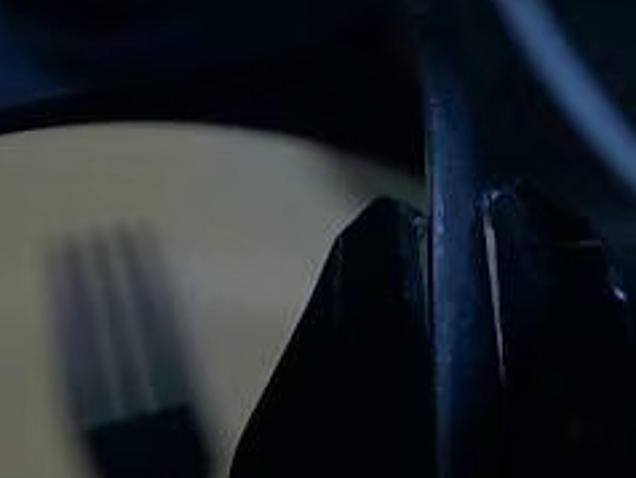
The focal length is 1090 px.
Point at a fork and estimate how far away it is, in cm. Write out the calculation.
Location: (132, 401)
Edges: (74, 433), (196, 405)
Size in pixels = √((196 − 74)² + (433 − 405)²) = 125 px
True size ≈ 2.2 cm
Distance from the camera = focal length × true size / size in pixels = 1090 × 2.2 / 125 = 19.2 cm
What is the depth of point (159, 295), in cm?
21.3
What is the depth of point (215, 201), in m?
0.229
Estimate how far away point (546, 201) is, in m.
0.100
